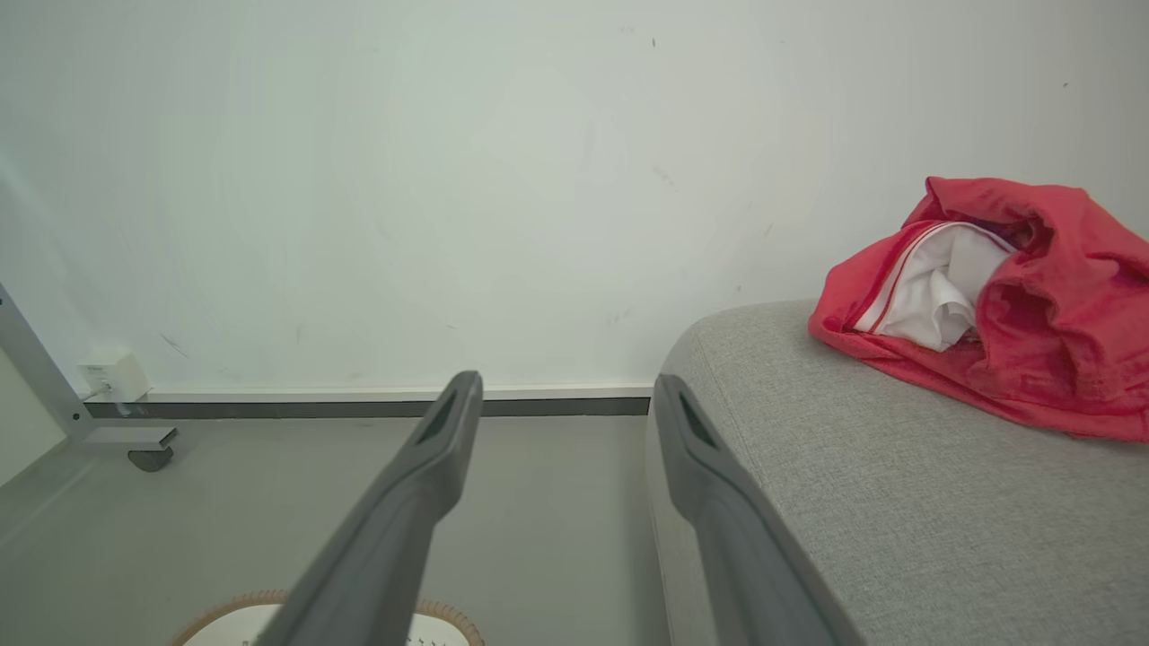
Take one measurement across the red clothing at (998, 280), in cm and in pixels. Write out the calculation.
Real size ≈ 13.7 cm
Edges: (974, 405), (1017, 183)
Size in pixels = √((1017 − 974)² + (405 − 183)²) = 226 px
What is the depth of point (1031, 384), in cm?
24.8
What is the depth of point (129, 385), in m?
0.814
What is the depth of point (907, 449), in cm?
25.7
